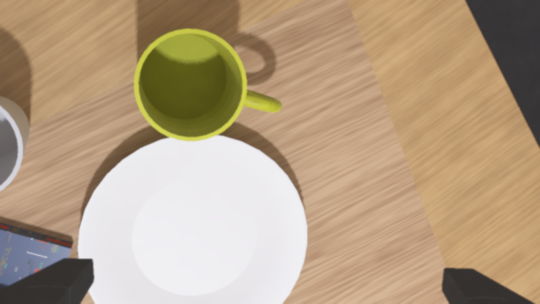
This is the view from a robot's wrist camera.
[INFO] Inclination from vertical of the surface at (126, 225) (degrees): 68°
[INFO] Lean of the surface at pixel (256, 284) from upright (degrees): 64°
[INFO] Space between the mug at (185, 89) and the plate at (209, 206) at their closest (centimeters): 0.7cm
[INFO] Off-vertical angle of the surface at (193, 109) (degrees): 90°
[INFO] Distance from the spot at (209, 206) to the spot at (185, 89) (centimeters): 10.6cm
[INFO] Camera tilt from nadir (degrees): 17°
